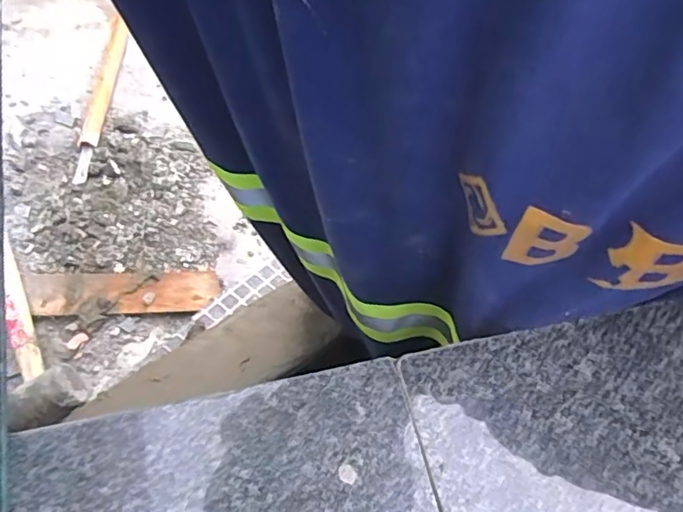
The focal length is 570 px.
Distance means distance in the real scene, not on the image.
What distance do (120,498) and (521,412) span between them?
0.162m

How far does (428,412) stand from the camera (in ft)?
0.748

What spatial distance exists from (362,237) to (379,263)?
2.0 centimetres

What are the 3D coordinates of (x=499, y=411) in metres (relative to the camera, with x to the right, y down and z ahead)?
(0.066, 0.065, 0.230)

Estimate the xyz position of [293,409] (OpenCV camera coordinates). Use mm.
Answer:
(-19, 64, 227)

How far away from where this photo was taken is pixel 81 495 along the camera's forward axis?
20.6cm

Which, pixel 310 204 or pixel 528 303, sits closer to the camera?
pixel 528 303

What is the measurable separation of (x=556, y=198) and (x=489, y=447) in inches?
4.02

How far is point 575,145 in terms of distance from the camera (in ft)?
0.562

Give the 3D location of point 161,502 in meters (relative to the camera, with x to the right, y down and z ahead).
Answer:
(-0.067, 0.093, 0.206)

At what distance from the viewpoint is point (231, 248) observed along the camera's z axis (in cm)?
78.1

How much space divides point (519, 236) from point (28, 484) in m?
0.203

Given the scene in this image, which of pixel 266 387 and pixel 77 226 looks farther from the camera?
pixel 77 226

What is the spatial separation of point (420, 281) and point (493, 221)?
83 millimetres

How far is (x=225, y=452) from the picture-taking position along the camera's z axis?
21.7cm

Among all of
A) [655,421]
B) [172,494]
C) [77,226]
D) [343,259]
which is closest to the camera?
[172,494]

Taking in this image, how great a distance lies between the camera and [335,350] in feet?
1.823

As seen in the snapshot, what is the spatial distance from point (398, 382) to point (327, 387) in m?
0.030

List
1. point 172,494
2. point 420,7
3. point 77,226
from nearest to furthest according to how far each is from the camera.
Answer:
point 420,7 → point 172,494 → point 77,226

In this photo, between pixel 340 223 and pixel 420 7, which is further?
pixel 340 223

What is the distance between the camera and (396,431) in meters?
0.224

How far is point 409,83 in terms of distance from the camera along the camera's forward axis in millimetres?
185

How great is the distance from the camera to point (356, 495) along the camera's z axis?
0.689 ft
